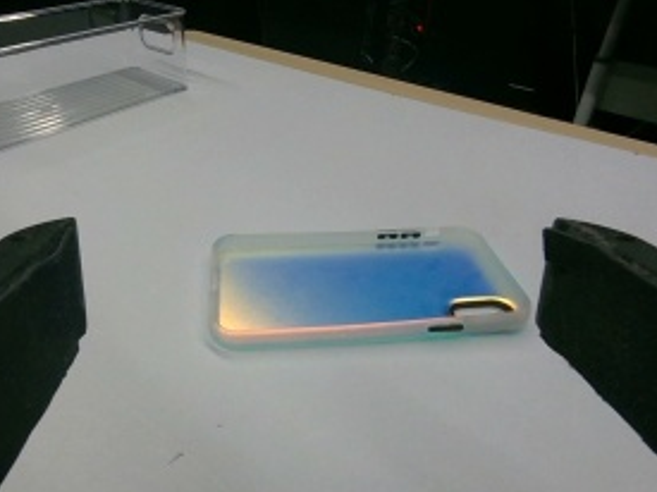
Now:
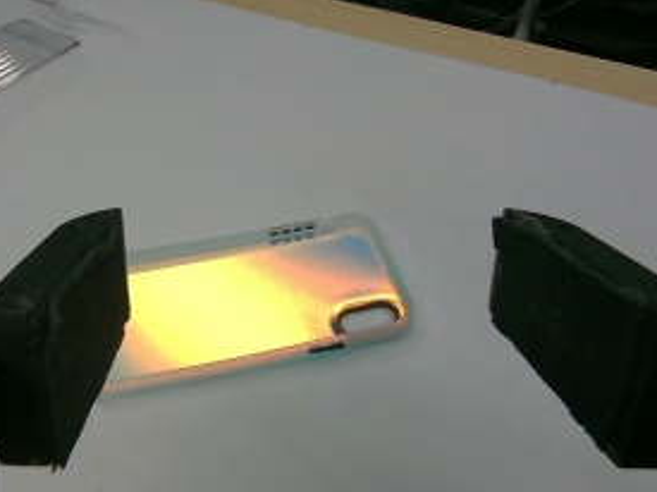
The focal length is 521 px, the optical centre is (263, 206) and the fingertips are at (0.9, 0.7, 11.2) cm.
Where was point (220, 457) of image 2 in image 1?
[342, 410]
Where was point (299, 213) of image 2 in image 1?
[405, 223]
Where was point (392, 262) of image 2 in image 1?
[501, 269]
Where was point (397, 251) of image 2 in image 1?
[505, 261]
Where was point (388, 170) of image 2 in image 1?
[487, 200]
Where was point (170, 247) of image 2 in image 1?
[280, 236]
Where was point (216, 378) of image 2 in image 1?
[334, 343]
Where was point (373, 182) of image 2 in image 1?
[474, 208]
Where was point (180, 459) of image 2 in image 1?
[300, 407]
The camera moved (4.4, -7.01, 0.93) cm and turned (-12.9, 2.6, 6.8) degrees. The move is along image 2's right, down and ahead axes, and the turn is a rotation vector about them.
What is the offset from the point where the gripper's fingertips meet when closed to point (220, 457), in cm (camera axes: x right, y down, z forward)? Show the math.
Same point in image 1: (342, 410)
Lens distortion: small
With the camera's turn undone = (342, 410) rotated by (12.9, -2.6, -6.8) degrees = (330, 275)
Shift in y = 275 - 457 = -182 px
Pixels from centre = 275 - 206 = 69 px
Depth = (focal length * move down - pixels from centre * move ahead) / shift = (521 * (-7.01) - 69 * 0.93) / (-182) = (-3652.21 - 64.17) / (-182) = -3716.38 / (-182) = 20.4 cm
Right of the camera = (x - centre x) * depth / focal length = (220 - 263) * 20.4 / 521 = -1.7 cm
Down from the camera = (y - centre y) * depth / focal length = (457 - 206) * 20.4 / 521 = 9.8 cm
Offset = (right, down, depth) - fingertips = (-1.7, 9.8, 20.4) - (0.9, 0.7, 11.2) = (-2.6, 9.1, 9.2) cm
Is that point where the fingertips would close? no
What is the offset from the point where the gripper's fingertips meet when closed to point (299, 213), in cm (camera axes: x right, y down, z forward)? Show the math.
Same point in image 1: (405, 223)
Lens distortion: small
With the camera's turn undone = (405, 223) rotated by (12.9, -2.6, -6.8) degrees = (377, 89)
Shift in y = 89 - 213 = -124 px
Pixels from centre = 89 - 206 = -117 px
Depth = (focal length * move down - pixels from centre * move ahead) / shift = (521 * (-7.01) - (-117) * 0.93) / (-124) = (-3652.21 - (-108.81)) / (-124) = -3543.4 / (-124) = 28.6 cm
Right of the camera = (x - centre x) * depth / focal length = (299 - 263) * 28.6 / 521 = 2.0 cm
Down from the camera = (y - centre y) * depth / focal length = (213 - 206) * 28.6 / 521 = 0.4 cm
Offset = (right, down, depth) - fingertips = (2.0, 0.4, 28.6) - (0.9, 0.7, 11.2) = (1.1, -0.3, 17.4) cm
Is that point where the fingertips would close? no
